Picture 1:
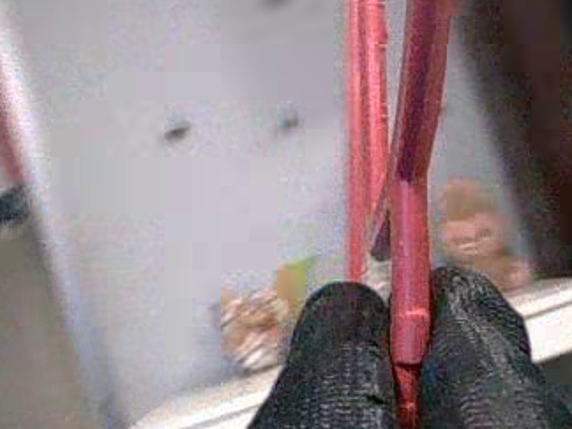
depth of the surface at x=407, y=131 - 8 cm
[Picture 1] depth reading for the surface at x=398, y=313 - 8 cm
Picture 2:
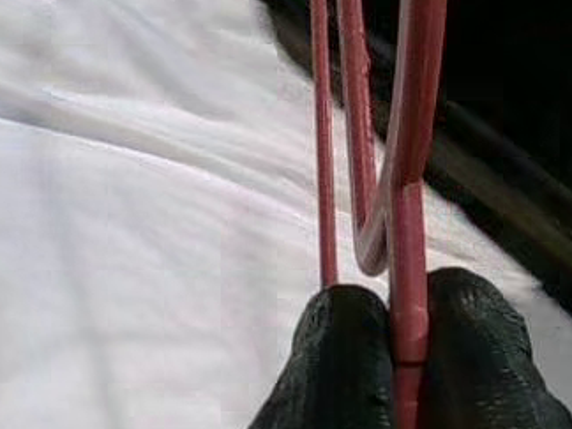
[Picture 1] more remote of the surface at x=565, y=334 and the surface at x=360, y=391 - The surface at x=565, y=334
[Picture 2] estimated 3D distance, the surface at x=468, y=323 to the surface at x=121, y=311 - 19 cm
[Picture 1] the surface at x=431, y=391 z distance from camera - 7 cm
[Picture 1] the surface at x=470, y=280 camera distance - 9 cm
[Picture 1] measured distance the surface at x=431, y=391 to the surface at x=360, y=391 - 1 cm
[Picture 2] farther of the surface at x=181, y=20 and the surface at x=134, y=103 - The surface at x=181, y=20
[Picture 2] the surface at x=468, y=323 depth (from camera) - 8 cm
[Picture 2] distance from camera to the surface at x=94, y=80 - 37 cm
